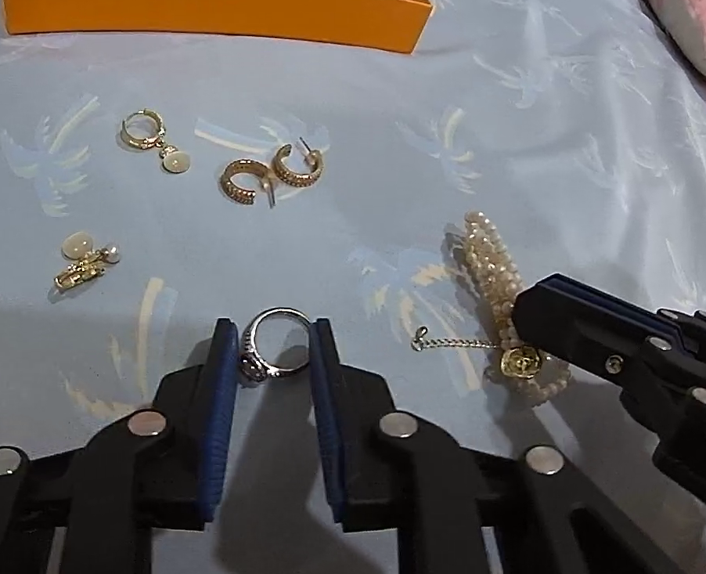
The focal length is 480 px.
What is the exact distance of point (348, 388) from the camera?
0.323ft

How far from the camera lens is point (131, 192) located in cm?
14.0

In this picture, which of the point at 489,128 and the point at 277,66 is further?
the point at 489,128

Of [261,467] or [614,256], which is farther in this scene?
[614,256]

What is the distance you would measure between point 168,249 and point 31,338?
0.049 meters

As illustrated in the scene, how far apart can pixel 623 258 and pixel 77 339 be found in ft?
0.759

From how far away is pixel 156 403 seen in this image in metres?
0.088

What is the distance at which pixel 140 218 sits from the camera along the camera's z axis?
0.450ft

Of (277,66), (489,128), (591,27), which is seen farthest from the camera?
(591,27)

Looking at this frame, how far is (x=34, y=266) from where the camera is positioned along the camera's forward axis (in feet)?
0.384

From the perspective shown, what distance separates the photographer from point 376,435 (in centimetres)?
8.3

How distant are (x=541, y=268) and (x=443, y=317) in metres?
0.058

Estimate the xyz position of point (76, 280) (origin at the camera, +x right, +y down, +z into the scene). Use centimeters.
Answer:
(-7.7, 0.0, 11.9)

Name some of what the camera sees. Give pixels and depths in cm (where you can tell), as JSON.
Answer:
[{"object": "silver ring", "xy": [282, 316]}, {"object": "pink pillow", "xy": [701, 28]}, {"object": "pearl clip earring", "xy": [84, 259], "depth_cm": 12.2}, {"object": "orange box", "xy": [210, 11], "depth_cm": 17.9}, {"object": "drop earring", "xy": [146, 136], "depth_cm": 15.3}]

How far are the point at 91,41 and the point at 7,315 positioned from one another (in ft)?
0.427

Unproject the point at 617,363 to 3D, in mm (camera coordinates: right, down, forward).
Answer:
(74, 24, 119)

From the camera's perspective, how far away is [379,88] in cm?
20.9

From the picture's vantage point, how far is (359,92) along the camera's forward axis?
0.668 feet
